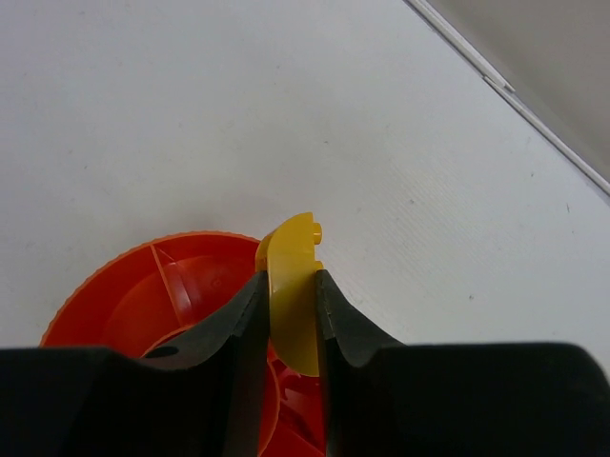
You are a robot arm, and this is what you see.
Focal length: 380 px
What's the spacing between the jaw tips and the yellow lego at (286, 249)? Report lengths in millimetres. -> 14
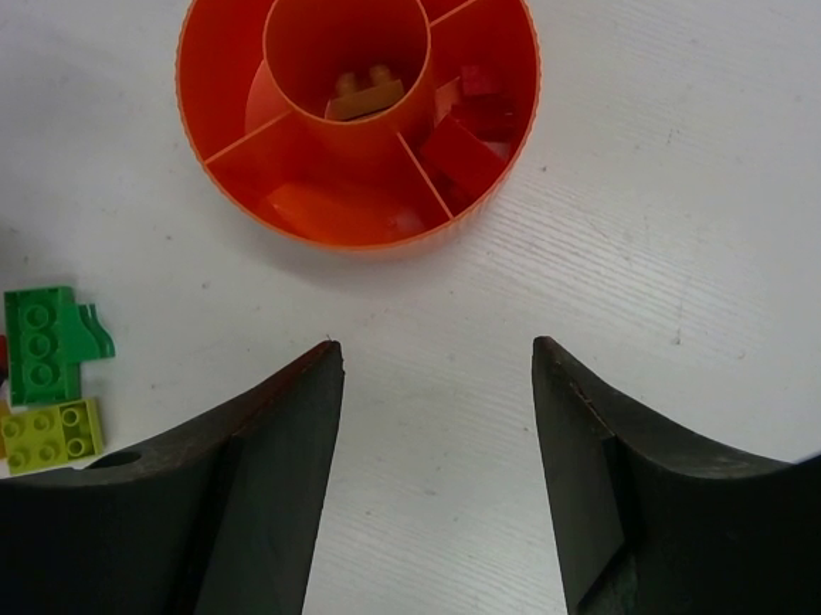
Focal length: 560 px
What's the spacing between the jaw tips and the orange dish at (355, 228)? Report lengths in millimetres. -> 158
